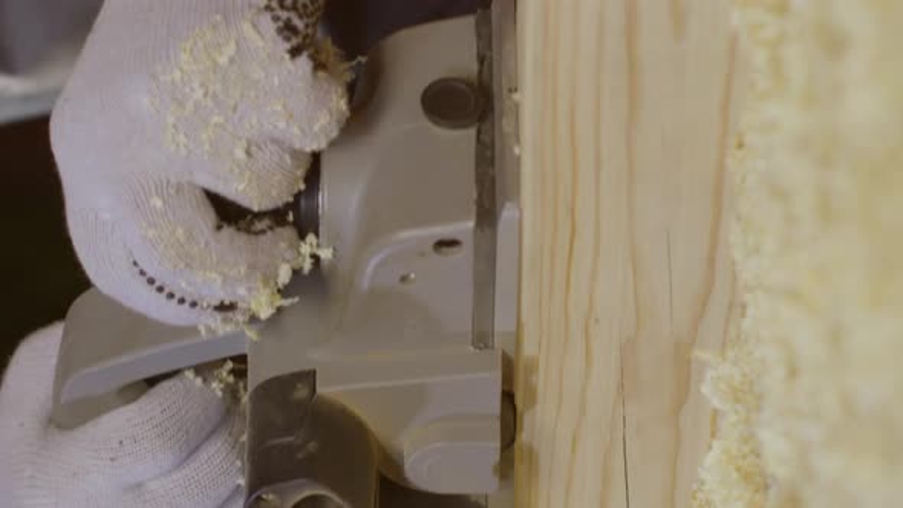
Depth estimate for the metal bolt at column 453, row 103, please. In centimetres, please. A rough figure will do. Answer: Approx. 51 cm
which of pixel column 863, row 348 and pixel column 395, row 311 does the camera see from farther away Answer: Pixel column 395, row 311
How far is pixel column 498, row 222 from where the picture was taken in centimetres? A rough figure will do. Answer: Approx. 48 cm
